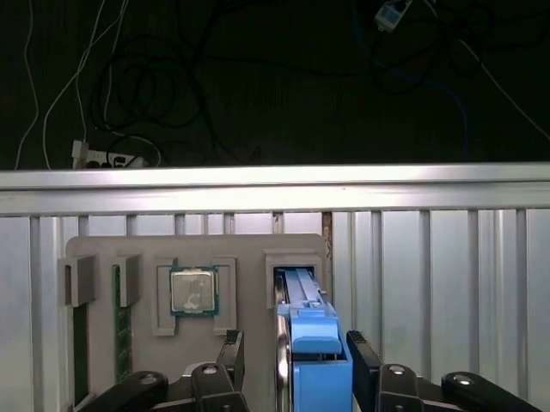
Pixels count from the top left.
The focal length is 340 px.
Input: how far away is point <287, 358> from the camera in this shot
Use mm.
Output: about 120mm
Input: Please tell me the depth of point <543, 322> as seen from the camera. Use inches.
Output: about 10.9in
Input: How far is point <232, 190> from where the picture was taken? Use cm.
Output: about 27.8cm
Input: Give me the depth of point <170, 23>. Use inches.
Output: about 43.8in
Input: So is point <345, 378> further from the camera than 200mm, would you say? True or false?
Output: false
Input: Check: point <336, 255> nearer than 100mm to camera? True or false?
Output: false
